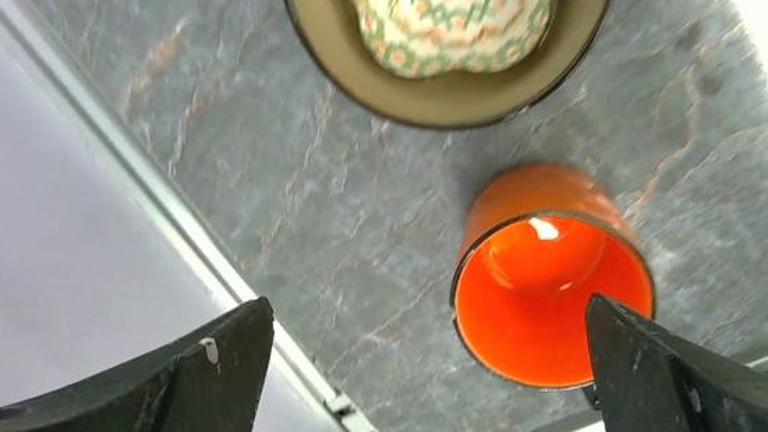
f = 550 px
Prompt: If this photo were rotated 90 degrees counterclockwise, would the orange mug at <548, 243> end up nearer the bottom or top? Format: JSON
Response: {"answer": "top"}

Prompt: Suppose a robot drags the orange mug at <548, 243> a little to the right. Relative to the image, is that away from the centre or toward the centre? Format: JSON
Response: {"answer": "away from the centre"}

